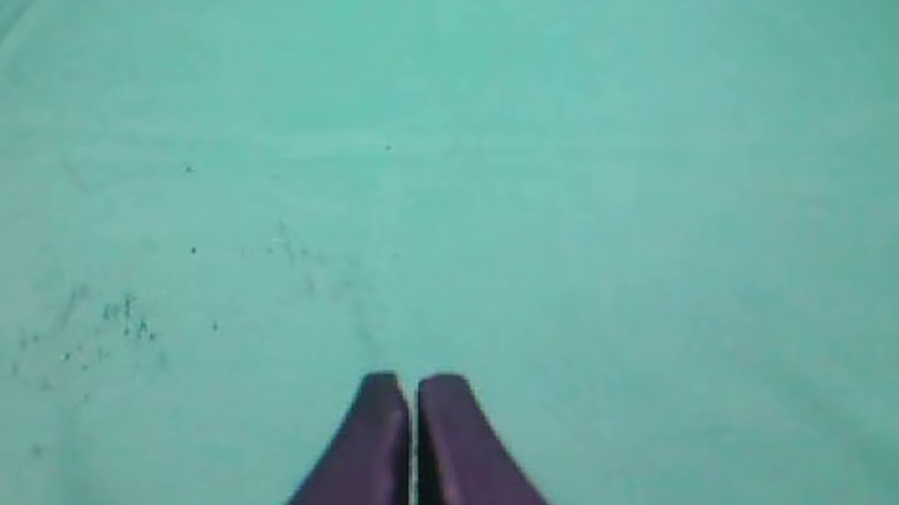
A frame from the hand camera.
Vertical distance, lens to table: 23 cm
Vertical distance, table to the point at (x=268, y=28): 0 cm
